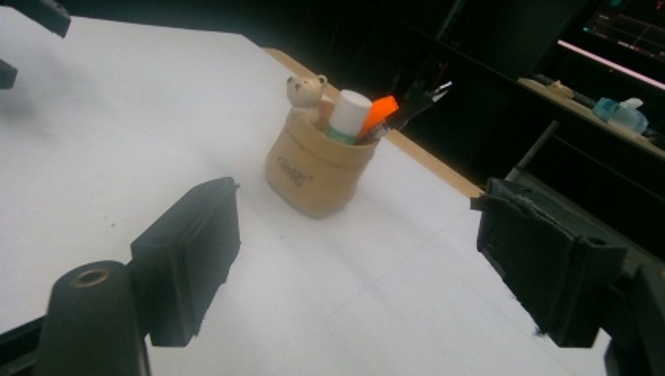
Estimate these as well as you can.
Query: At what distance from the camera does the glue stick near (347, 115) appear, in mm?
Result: 248 mm
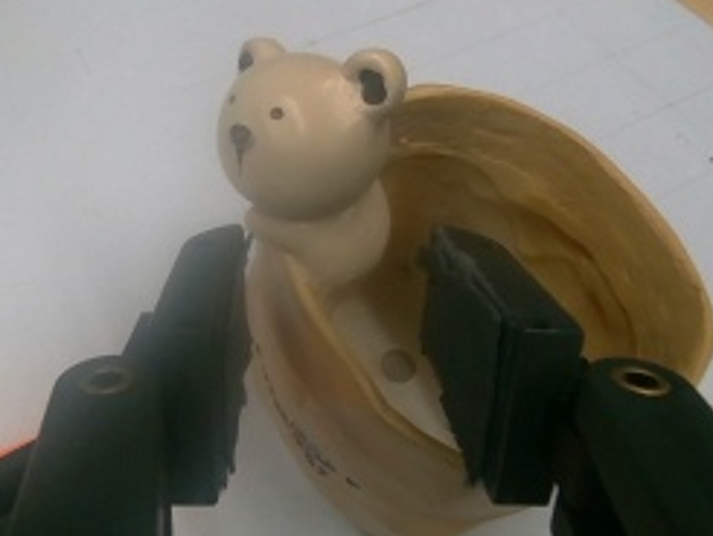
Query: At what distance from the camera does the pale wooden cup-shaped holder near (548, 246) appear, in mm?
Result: 140 mm
